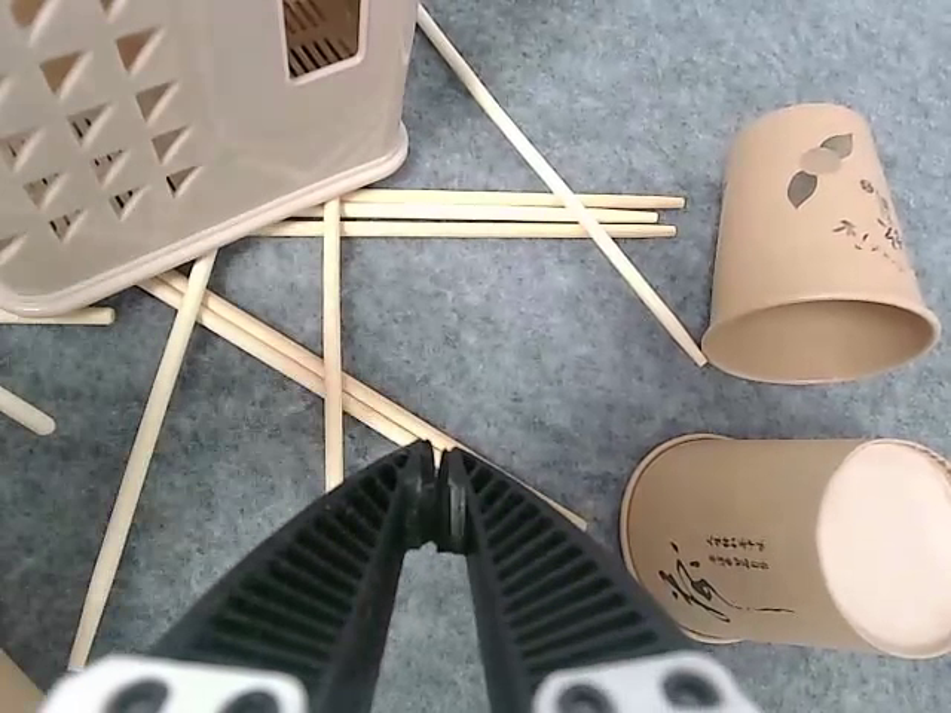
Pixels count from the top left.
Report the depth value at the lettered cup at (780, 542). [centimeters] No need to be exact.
roughly 17 cm
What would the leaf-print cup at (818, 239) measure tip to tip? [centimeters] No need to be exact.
roughly 10 cm
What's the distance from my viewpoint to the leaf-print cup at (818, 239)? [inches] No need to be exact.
roughly 9 in
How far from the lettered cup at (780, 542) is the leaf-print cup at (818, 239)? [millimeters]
roughly 101 mm
